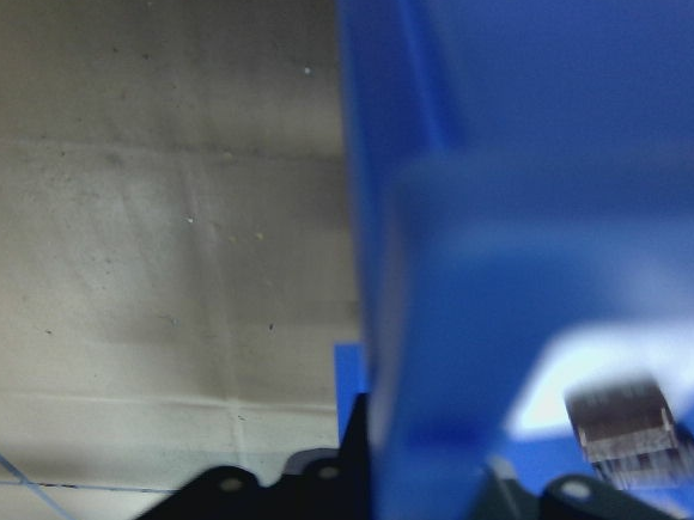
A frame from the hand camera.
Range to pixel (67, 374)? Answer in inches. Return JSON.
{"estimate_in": 14.8}
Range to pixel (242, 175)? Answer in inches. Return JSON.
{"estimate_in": 9.4}
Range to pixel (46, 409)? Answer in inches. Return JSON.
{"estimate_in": 16.5}
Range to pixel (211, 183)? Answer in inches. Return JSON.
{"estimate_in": 9.6}
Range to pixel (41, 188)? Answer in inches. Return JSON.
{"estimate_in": 9.7}
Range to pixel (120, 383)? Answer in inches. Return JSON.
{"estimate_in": 15.1}
